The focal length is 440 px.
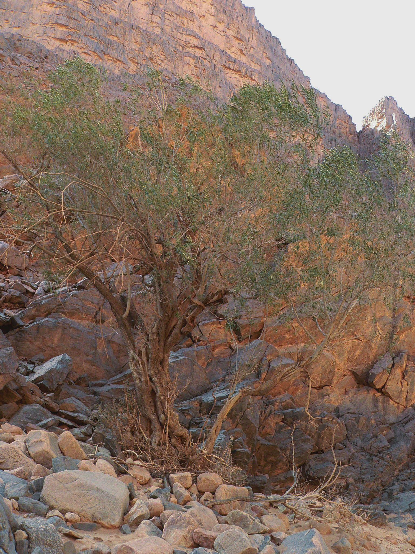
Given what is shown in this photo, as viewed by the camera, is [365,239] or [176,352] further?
[176,352]

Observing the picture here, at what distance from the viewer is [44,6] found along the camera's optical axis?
1902 inches

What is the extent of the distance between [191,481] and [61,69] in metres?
9.74

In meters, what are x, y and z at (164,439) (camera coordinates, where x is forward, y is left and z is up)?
(9.33, 0.91, -3.46)

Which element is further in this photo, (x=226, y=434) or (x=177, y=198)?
(x=226, y=434)

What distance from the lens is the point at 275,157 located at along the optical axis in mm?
10719

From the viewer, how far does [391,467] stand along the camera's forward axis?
15.4m

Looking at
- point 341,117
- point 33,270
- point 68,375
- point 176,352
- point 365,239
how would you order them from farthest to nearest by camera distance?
point 341,117 > point 33,270 > point 176,352 > point 68,375 > point 365,239

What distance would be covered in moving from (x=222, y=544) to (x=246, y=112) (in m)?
8.91

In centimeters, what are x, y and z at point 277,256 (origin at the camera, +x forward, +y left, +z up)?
(1141, -183, 53)

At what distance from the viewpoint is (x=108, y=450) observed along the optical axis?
8.48 metres

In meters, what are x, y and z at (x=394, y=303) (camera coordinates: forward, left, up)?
(19.20, -8.23, -1.17)

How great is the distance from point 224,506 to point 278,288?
17.1 feet

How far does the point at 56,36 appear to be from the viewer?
46469 millimetres

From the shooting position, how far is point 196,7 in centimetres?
6266

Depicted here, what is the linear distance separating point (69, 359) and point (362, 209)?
9.10 metres

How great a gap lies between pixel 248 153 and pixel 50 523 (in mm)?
8495

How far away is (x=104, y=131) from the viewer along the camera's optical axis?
10016mm

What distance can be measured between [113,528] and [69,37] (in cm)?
5177

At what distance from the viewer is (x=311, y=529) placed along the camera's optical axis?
6117mm

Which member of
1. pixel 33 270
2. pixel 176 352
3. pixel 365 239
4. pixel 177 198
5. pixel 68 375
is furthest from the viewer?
pixel 33 270

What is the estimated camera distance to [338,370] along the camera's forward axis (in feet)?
61.5
